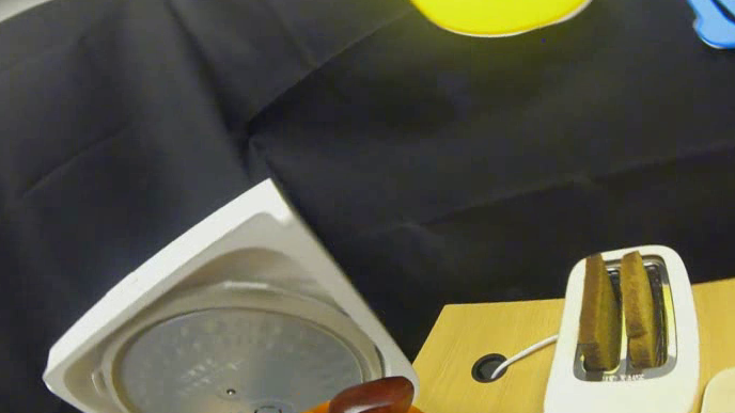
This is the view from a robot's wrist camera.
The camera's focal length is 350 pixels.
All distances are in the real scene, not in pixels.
What's the spatial distance between pixel [329, 385] and pixel [542, 28]?
about 0.520m
What's the spatial distance between pixel [348, 57] and pixel [169, 106]?
about 0.406m
What's the spatial distance between pixel [335, 314] and pixel [126, 164]?
about 0.788m
Tell me how far into the scene pixel [169, 106] sits, measured from the camera.
about 0.631m
How much distance separates the camera from pixel [329, 385]?
about 0.206m
